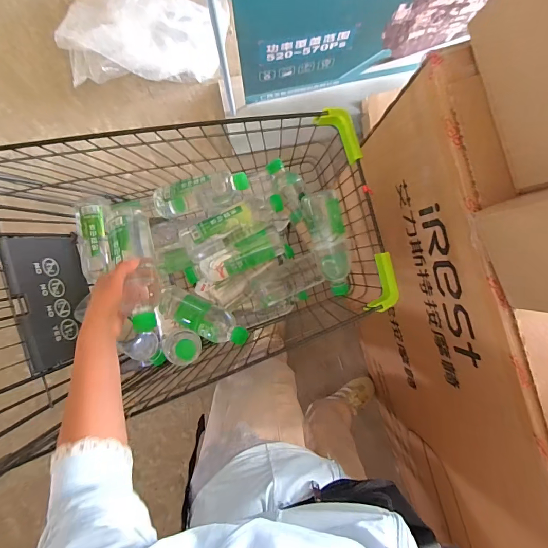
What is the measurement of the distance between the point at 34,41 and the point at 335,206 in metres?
1.21

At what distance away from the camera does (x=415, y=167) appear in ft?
1.95

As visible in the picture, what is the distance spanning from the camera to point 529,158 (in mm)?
444

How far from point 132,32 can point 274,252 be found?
91.0cm

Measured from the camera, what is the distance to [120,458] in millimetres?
396

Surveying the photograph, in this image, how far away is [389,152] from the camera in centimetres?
67.2

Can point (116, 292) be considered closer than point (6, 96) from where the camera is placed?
Yes

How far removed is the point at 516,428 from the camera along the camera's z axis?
0.53 meters

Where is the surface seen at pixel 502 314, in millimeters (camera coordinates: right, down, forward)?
(307, 55, 486)

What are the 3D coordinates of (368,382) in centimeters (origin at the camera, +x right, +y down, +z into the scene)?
(32.4, 37.2, 123.8)

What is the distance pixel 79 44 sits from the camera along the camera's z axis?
1.11m

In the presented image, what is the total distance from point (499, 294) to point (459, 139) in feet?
0.69

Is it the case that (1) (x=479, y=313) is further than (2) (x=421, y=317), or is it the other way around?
(2) (x=421, y=317)

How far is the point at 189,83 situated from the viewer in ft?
3.95

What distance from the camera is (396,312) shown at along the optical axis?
0.85m

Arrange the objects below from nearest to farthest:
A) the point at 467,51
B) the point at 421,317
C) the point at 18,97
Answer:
the point at 467,51, the point at 421,317, the point at 18,97

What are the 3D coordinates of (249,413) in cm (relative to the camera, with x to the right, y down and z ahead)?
(-4.0, 22.9, 59.3)

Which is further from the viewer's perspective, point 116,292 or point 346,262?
point 346,262

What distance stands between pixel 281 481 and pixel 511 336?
0.35 metres

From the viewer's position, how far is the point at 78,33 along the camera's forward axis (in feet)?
3.65

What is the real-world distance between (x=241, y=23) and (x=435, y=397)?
0.91 m

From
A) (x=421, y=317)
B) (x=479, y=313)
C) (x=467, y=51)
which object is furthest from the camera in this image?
(x=421, y=317)

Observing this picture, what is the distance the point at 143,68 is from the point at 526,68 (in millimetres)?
1059
